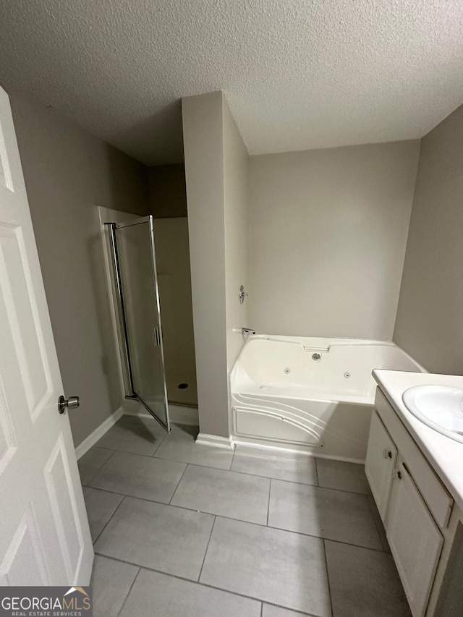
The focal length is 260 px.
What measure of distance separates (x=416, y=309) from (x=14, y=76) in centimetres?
297

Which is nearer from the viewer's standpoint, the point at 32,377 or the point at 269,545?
the point at 32,377

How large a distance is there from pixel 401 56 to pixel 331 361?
2.16 meters

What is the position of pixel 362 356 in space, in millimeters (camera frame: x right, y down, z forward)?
(1261, 461, 2473)

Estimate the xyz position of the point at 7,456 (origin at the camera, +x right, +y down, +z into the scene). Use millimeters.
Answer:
(-568, 376, 649)

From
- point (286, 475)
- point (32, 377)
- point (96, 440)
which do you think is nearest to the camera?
point (32, 377)

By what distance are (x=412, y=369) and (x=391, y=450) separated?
112cm

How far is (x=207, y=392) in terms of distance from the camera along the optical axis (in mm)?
1918

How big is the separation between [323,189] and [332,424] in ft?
6.53

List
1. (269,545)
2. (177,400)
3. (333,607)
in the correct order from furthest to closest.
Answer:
(177,400), (269,545), (333,607)

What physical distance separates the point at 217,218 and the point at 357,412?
159 cm

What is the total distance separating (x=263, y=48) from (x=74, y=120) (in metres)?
1.38

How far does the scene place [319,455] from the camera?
6.11 feet

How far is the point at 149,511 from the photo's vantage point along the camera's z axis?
1486mm

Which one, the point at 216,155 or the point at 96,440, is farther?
the point at 96,440

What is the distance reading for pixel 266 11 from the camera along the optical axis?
3.15 ft

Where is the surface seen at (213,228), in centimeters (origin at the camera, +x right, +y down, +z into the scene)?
(-11, -50, 161)

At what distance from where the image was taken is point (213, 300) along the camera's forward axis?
5.66 ft

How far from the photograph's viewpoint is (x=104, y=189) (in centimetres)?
210

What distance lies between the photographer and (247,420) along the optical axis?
1.94 m

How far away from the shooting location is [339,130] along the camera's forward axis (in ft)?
6.36

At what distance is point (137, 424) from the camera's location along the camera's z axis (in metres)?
2.28

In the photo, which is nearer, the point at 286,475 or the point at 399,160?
the point at 286,475
